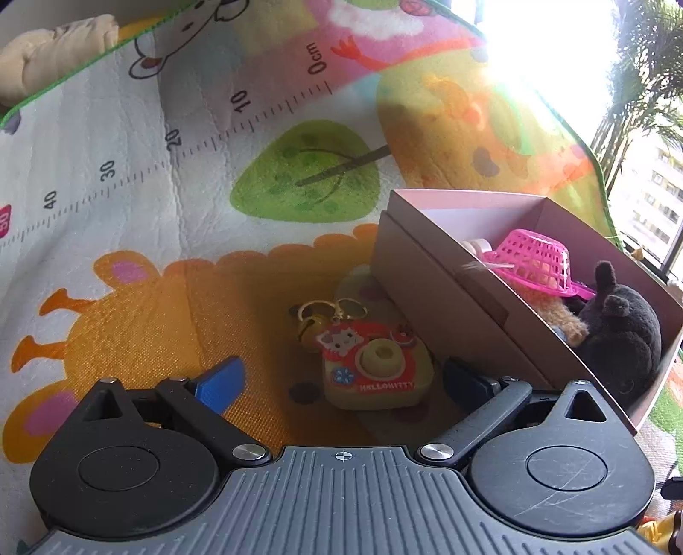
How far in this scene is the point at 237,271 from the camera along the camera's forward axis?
0.224 meters

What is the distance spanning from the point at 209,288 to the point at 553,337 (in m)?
0.200

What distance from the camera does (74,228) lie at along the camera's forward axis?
0.849 feet

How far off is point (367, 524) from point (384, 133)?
0.348 meters

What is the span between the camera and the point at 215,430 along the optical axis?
67mm

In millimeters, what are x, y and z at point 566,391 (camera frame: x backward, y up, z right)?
(-75, -34, 69)

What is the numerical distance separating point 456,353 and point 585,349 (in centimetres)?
7.7

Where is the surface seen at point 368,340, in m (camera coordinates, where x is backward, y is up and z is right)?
(-0.156, -0.029, 0.014)

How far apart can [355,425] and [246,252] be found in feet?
0.526

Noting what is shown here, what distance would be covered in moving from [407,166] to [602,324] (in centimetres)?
25.7

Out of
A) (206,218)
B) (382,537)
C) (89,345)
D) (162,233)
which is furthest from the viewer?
(206,218)

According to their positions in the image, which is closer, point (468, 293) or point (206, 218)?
point (468, 293)

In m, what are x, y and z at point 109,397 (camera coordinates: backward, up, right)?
(-0.072, -0.035, -0.069)

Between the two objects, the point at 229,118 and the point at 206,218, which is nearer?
the point at 206,218

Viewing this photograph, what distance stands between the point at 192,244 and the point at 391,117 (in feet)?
0.799

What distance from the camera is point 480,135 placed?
0.323 meters

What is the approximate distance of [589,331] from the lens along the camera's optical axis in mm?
139

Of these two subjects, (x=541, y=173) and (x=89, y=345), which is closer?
(x=89, y=345)

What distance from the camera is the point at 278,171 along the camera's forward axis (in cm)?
33.3

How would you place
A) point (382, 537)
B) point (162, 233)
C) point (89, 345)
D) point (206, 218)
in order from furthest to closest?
point (206, 218), point (162, 233), point (89, 345), point (382, 537)

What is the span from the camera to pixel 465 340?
0.148m

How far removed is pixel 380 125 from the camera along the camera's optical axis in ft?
1.048

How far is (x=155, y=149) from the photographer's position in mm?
333
